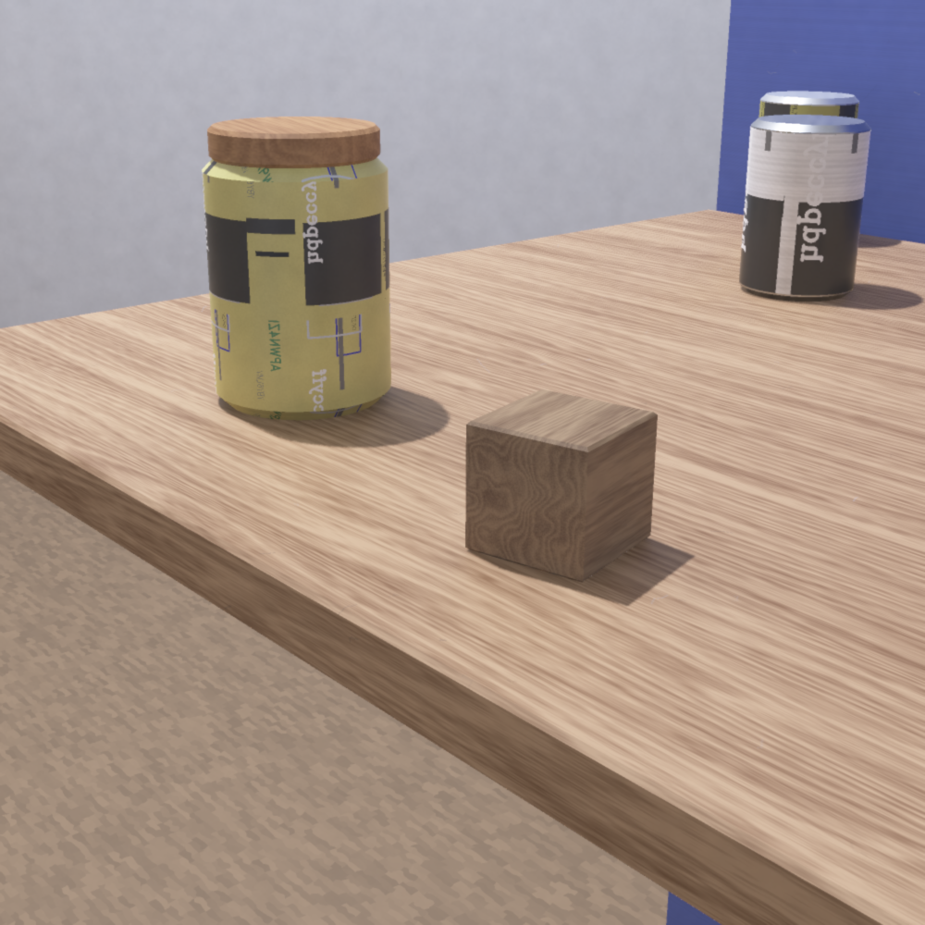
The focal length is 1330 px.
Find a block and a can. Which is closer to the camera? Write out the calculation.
Block: at (560, 482), depth ≈ 44.6 cm
Can: at (803, 206), depth ≈ 82.5 cm
Depths: 44.6 < 82.5
Closer: block
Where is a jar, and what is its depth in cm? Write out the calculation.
Pixel: (298, 265)
Edges: (208, 269), (388, 266)
Size in pixels = sqrt((388 - 208)^2 + (269 - 266)^2) = 180 px
Actual size ≈ 8.3 cm
Distance = focal length * actual size / size in pixels = 1330 * 8.3 / 180 = 61.3 cm
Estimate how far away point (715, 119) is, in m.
3.660
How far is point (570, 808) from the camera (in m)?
0.367
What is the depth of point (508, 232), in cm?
383.4
